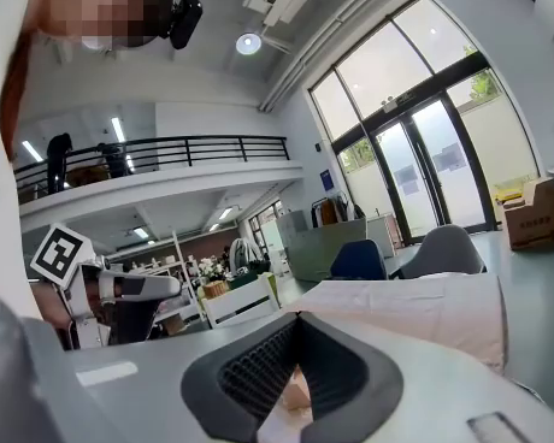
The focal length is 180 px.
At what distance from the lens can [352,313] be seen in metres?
0.475

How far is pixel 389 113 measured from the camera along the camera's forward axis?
9.122ft

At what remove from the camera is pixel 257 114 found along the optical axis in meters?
4.928

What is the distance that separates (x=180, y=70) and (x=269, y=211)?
17.309 feet

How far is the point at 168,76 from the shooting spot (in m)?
3.722

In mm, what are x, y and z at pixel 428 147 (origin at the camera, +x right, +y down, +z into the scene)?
(2609, -1332, 2424)

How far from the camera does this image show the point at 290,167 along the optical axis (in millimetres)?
4596

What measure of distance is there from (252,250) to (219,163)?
2904mm

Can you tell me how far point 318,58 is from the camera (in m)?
3.434

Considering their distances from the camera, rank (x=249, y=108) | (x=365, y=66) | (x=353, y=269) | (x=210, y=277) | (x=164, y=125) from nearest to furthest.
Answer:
(x=353, y=269) < (x=210, y=277) < (x=365, y=66) < (x=164, y=125) < (x=249, y=108)

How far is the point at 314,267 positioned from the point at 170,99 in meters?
5.275

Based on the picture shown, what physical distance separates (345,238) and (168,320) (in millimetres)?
3642

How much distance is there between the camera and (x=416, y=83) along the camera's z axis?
2.233 metres

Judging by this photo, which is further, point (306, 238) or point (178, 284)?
point (306, 238)

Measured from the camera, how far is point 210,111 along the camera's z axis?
4.310m

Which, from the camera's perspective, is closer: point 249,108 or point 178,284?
point 178,284

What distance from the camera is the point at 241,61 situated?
13.479ft

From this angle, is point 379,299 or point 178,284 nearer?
point 178,284

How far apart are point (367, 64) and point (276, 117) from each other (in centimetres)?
302.1

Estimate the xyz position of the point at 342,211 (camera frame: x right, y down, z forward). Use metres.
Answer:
(1.329, -0.212, 3.535)

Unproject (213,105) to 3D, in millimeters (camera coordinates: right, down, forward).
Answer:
(-1766, -3113, 4393)

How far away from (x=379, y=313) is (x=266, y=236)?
6820 millimetres

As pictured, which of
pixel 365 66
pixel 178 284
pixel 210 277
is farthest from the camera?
pixel 365 66
